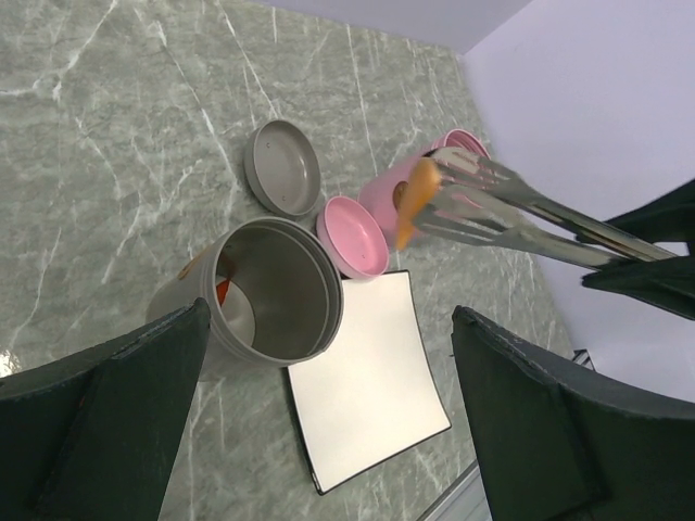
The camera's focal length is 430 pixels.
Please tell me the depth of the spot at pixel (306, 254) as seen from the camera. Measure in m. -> 0.340 m
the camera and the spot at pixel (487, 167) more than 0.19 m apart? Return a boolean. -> true
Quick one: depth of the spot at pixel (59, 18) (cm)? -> 40.8 cm
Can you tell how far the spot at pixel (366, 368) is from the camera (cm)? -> 50.6 cm
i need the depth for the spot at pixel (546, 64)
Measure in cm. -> 84.8 cm
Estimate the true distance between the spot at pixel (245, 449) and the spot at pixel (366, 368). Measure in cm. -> 16.6 cm
